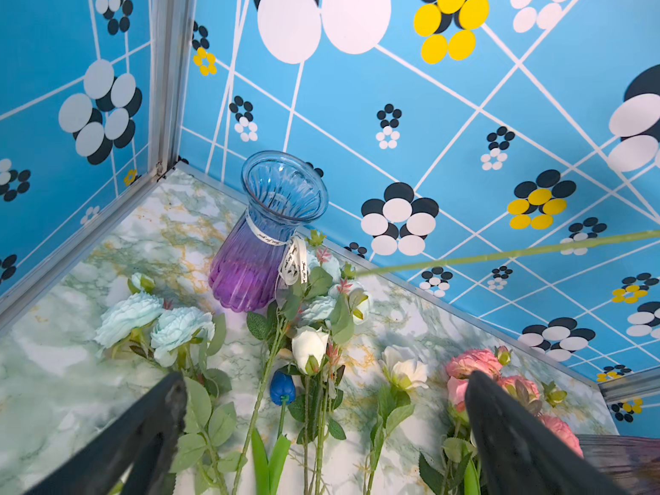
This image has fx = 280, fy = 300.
The vase near 254,237 and the stem near 279,331: which one is closer to the gripper's fingertips? -> the vase
The small blue flower near 282,387 right or left of gripper? -> left
relative to the small blue flower near 282,387, is the vase near 254,237 down or up in the photo -> up
Does a forward translation of 100 mm carry the gripper's fingertips past the point level with the small blue flower near 282,387? (yes/no) -> no
